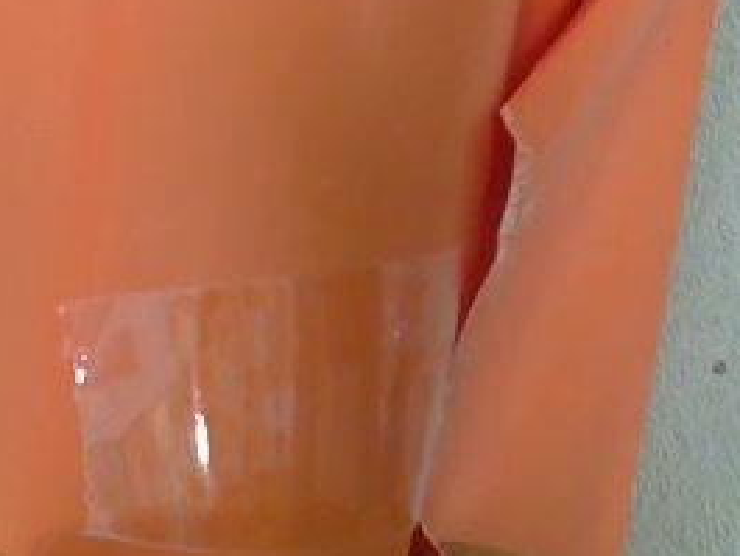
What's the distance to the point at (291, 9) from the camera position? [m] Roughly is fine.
About 0.07 m.
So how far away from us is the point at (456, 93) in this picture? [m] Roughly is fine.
About 0.08 m.
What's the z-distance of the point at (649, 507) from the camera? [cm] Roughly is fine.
About 14 cm.
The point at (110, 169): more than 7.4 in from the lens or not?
No.
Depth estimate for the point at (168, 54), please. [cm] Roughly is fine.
About 8 cm.
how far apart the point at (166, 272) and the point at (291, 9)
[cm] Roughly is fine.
About 2 cm.
